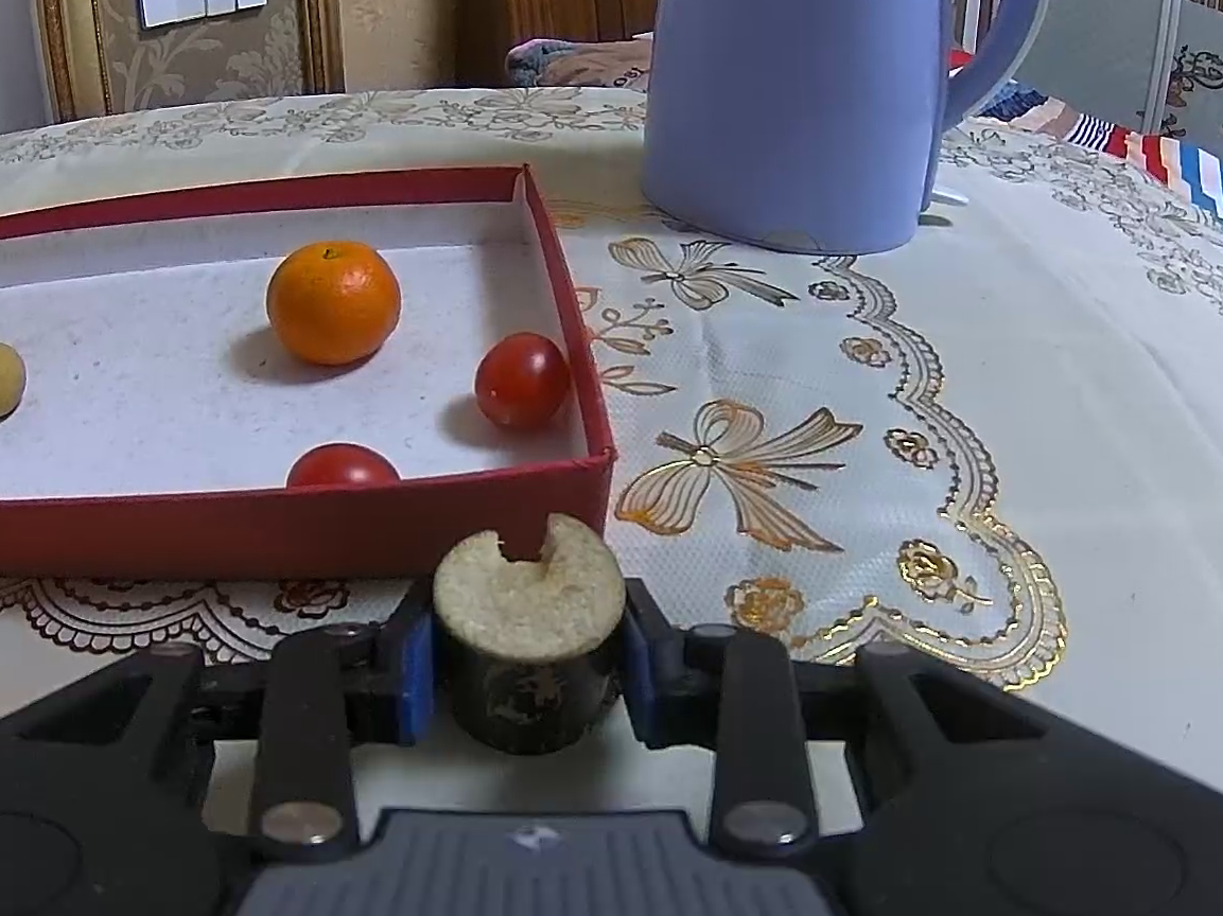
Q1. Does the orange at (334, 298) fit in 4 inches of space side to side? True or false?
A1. true

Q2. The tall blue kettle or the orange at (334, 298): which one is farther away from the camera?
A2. The more distant is the tall blue kettle.

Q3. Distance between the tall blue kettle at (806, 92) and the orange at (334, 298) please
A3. About 8.6 inches, straight-line.

